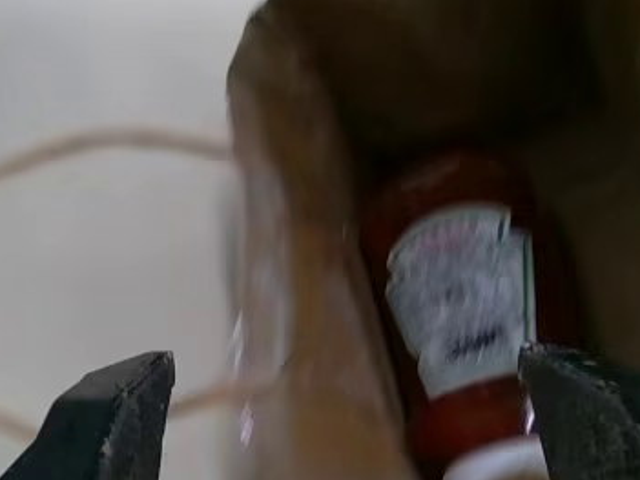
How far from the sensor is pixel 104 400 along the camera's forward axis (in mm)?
75

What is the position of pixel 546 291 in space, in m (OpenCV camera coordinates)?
(0.072, 0.017, 0.235)

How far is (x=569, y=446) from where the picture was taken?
0.086m

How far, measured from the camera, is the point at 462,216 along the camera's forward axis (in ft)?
0.793

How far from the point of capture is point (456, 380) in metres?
0.220

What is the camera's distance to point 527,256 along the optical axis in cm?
23.5

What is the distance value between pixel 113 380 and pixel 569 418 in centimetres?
5.4

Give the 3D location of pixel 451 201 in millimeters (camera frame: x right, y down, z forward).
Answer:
(43, -12, 246)

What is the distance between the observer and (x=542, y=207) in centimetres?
25.1

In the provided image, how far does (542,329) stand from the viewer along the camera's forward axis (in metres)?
0.228

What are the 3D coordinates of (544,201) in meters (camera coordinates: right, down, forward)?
(0.076, -0.013, 0.253)

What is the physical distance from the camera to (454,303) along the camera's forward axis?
0.755 feet

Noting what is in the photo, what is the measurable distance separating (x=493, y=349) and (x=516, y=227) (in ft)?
0.144

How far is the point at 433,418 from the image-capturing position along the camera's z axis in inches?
8.60
